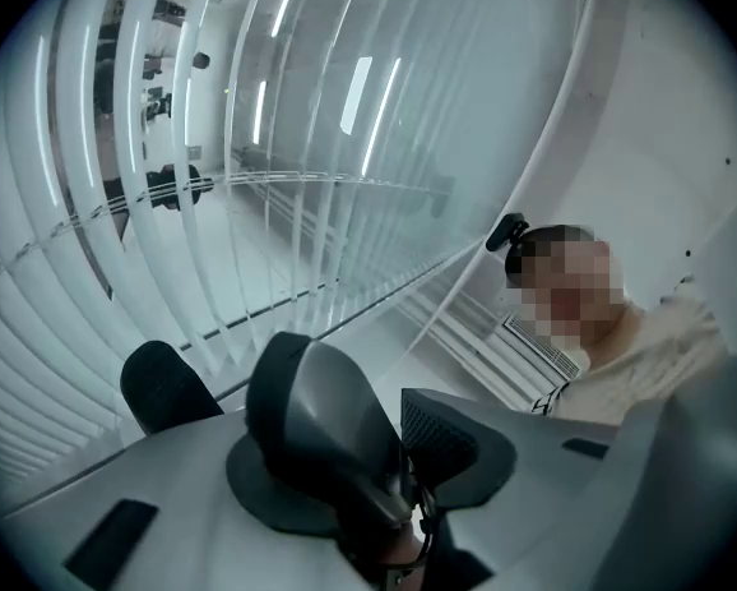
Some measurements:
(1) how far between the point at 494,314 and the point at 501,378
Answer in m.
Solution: approx. 0.66 m
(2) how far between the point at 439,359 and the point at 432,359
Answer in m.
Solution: approx. 0.12 m
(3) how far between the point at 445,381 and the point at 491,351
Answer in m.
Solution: approx. 0.60 m
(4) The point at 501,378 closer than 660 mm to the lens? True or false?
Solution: false
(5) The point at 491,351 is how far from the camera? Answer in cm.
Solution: approx. 157 cm
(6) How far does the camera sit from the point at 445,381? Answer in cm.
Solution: approx. 188 cm
